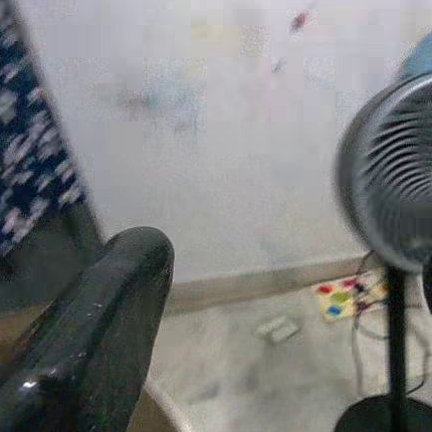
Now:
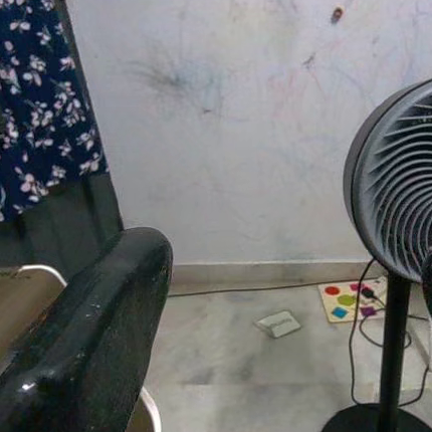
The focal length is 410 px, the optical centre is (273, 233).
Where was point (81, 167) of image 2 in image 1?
[61, 198]
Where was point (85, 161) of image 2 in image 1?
[65, 191]
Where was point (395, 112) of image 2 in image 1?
[379, 113]
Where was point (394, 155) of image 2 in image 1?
[383, 154]
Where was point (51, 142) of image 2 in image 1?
[29, 175]
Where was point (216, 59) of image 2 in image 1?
[185, 76]
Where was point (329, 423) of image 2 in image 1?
[340, 420]
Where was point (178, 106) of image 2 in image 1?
[152, 126]
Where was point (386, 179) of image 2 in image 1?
[378, 178]
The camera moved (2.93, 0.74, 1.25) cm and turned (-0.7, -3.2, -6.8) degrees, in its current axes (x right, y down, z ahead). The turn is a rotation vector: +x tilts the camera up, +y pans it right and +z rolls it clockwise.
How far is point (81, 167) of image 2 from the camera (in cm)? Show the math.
Same point in image 1: (61, 198)
Lens distortion: small
Without the rotation = (61, 198) rotated by (0.7, 3.2, 6.8) degrees = (95, 171)
Shift in x = 95 − 81 = 14 px
Pixels from centre = 95 − 273 = -178 px
Depth = (focal length × move right − pixels from centre × move ahead) ÷ shift = (410 × 2.93 − (-178) × 1.25) ÷ 14 = (1201.3 − (-222.5)) ÷ 14 = 1423.8 ÷ 14 = 101.7 cm
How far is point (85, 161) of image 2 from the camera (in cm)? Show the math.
Same point in image 1: (65, 191)
Lens distortion: small
Without the rotation = (65, 191) rotated by (0.7, 3.2, 6.8) degrees = (99, 165)
Shift in x = 99 − 85 = 14 px
Pixels from centre = 99 − 273 = -174 px
Depth = (focal length × move right − pixels from centre × move ahead) ÷ shift = (410 × 2.93 − (-174) × 1.25) ÷ 14 = (1201.3 − (-217.5)) ÷ 14 = 1418.8 ÷ 14 = 101.3 cm
